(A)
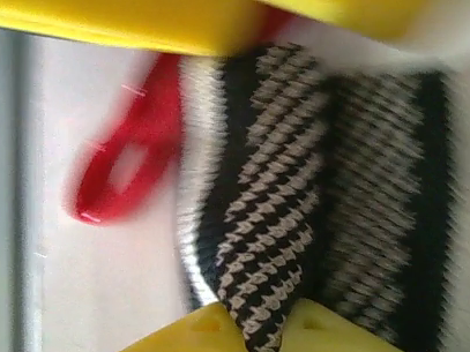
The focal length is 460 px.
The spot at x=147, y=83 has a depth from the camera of 0.133 m.
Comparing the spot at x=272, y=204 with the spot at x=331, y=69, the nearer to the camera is the spot at x=272, y=204.
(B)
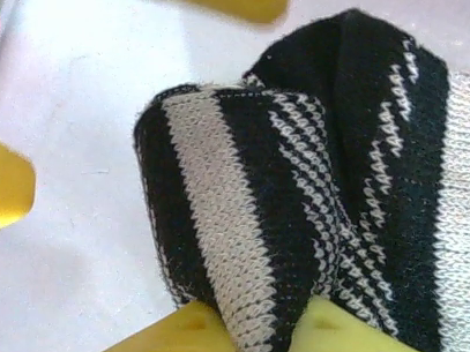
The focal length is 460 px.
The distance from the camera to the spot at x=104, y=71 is 0.159 m.
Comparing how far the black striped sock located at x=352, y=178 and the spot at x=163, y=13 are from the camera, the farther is the spot at x=163, y=13.
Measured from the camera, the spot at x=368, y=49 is 0.104 m away.
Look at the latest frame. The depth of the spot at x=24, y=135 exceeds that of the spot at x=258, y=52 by 0.031 m.
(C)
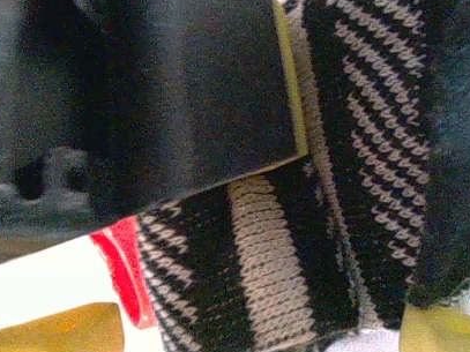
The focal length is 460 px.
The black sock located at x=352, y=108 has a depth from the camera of 0.100 m.
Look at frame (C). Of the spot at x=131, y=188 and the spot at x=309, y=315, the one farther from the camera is the spot at x=309, y=315.
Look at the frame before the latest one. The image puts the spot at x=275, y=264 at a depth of 0.075 m.
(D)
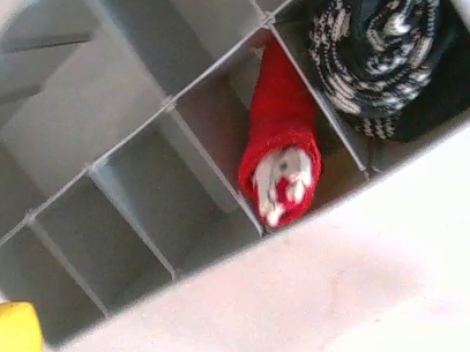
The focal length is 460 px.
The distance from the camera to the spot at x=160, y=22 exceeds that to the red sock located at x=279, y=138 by 0.054 m.
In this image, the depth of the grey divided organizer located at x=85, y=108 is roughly 0.325 m.
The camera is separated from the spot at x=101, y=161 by 0.240 m.
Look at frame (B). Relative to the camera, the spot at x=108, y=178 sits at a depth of 0.146 m.
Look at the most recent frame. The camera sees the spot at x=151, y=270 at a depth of 0.293 m.
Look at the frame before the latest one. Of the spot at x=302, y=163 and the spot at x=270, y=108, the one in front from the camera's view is the spot at x=270, y=108.
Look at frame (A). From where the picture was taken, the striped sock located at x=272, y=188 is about 0.085 m away.
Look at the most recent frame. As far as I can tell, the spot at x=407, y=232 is 0.279 m from the camera.
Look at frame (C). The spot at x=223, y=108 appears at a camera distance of 0.072 m.
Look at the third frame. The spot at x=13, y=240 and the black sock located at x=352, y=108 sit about 0.074 m from each other.
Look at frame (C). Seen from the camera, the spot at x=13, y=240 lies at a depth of 0.052 m.
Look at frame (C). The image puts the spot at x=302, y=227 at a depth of 0.102 m.
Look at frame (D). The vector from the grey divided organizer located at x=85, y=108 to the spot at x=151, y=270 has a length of 0.124 m.
